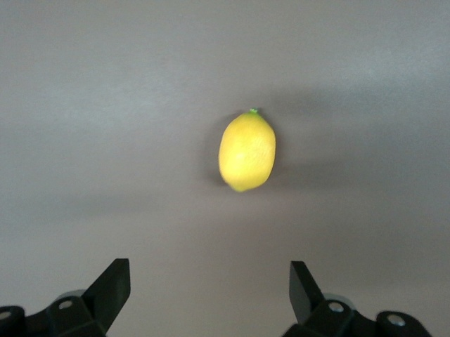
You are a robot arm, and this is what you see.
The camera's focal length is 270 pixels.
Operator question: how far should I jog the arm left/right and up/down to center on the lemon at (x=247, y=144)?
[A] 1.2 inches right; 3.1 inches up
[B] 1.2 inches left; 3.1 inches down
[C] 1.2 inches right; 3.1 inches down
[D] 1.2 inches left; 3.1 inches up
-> [A]
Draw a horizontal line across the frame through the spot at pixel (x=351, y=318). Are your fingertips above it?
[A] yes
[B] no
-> [A]
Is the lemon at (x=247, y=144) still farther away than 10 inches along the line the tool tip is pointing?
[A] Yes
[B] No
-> [B]
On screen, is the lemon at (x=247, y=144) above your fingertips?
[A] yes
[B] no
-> [A]
